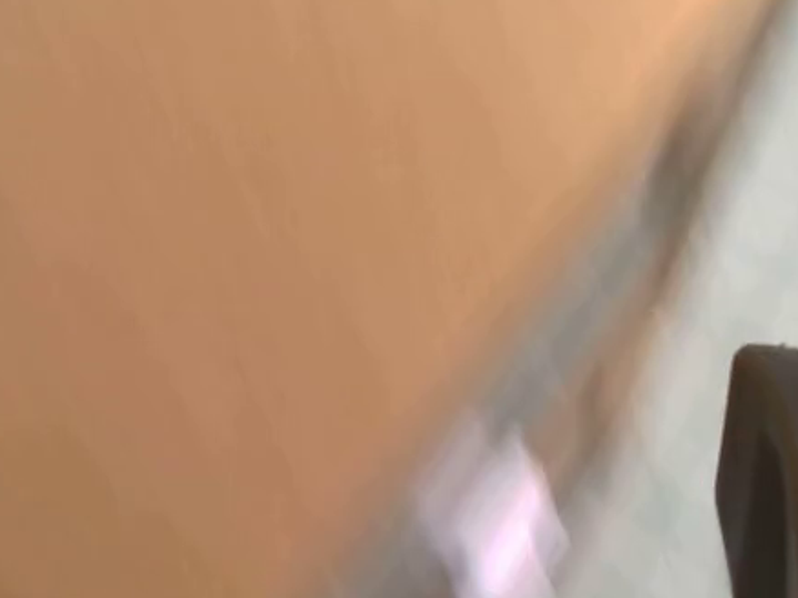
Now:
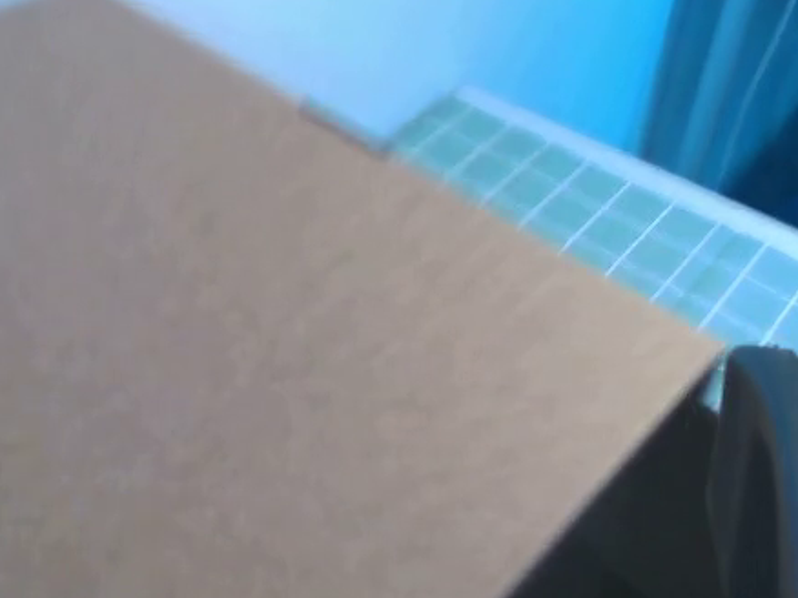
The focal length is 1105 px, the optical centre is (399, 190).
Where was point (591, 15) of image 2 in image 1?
out of view
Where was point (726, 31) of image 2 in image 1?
out of view
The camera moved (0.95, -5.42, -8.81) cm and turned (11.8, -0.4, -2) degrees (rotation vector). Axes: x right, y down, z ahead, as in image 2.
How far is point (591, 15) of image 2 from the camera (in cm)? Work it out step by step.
In image 1: out of view, so can't triangulate
Estimated depth ≈ 111.7 cm
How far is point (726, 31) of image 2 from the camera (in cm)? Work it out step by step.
In image 1: out of view, so can't triangulate
Estimated depth ≈ 131.4 cm
